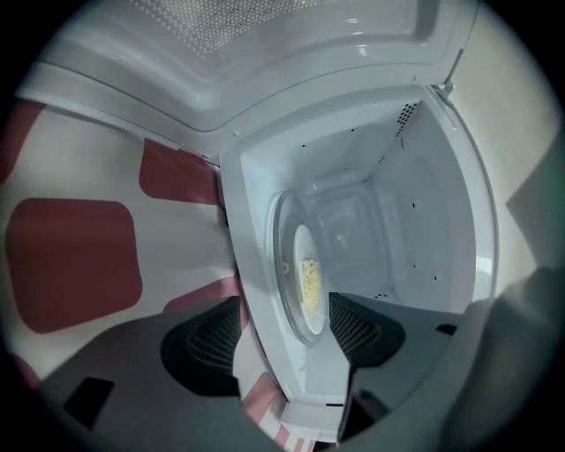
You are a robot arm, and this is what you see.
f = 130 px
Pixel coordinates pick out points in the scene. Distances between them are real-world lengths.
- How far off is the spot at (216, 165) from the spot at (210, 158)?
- The distance is about 0.4 in.
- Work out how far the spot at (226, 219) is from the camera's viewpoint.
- 5.5 in, roughly.
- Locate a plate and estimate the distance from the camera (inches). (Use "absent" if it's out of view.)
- (303, 244), 6.8 in
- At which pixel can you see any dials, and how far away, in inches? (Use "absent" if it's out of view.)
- absent
